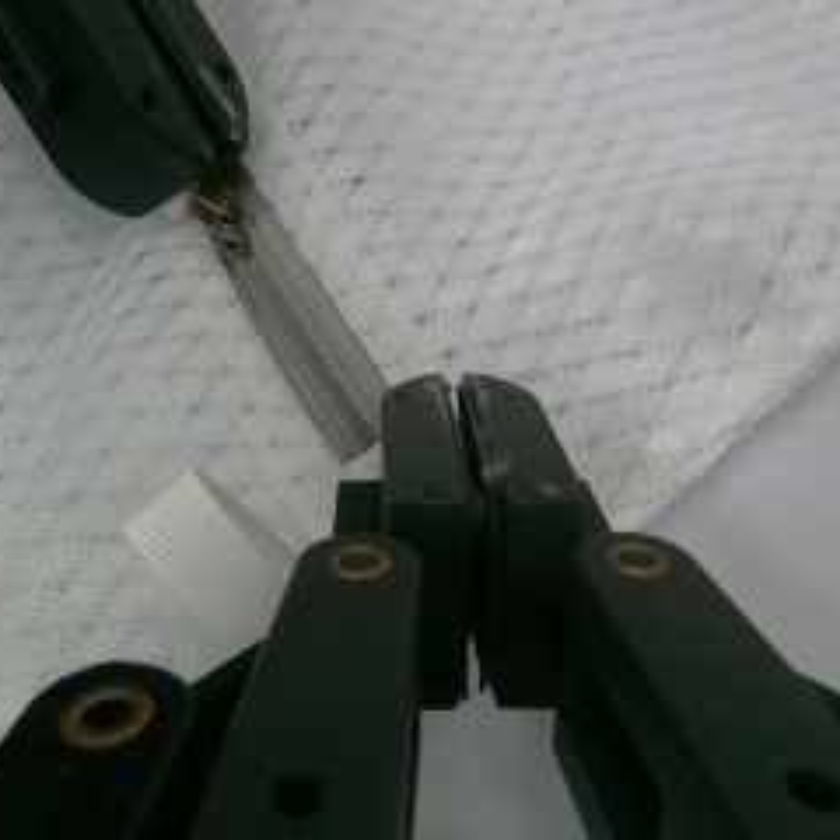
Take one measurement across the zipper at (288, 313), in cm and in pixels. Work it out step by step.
True span ≈ 1.3 cm
Endpoints: (262, 331), (323, 291)
Apparent span = √((323 − 262)² + (331 − 291)²) = 73 px
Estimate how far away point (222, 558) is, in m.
0.090
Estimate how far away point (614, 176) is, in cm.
13.1
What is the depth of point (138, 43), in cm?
10.2
